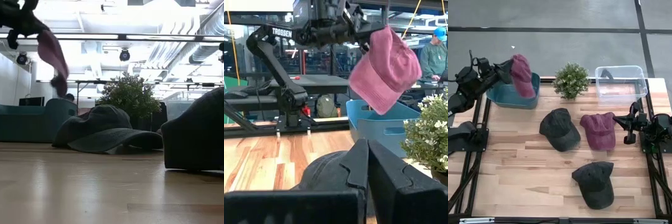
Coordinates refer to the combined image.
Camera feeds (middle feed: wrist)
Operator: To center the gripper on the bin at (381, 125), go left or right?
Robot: Right
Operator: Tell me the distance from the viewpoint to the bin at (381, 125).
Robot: 512 mm
